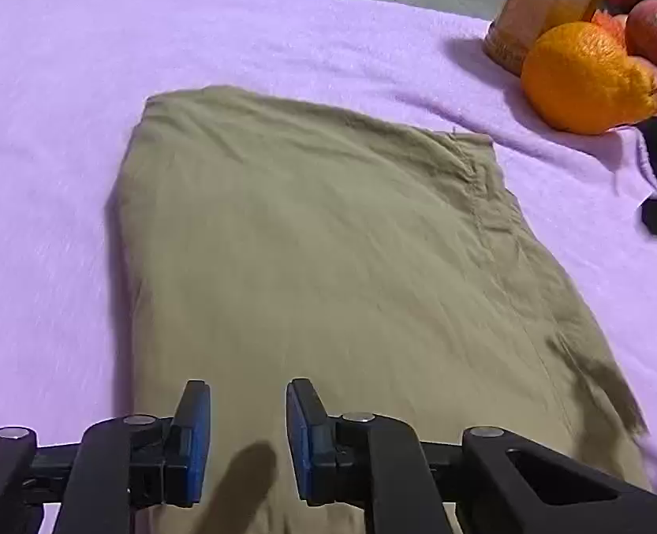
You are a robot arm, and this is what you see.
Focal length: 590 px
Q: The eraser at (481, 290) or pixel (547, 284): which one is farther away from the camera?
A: I'd need a view that shows the eraser, and this one doesn't.
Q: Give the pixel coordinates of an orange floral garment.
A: I don't see the orange floral garment anywhere in the frame.
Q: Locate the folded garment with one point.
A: (319, 267)
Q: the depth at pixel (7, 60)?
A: 34.2 cm, roughly.
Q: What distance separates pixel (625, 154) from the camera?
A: I'd estimate 47.3 cm.
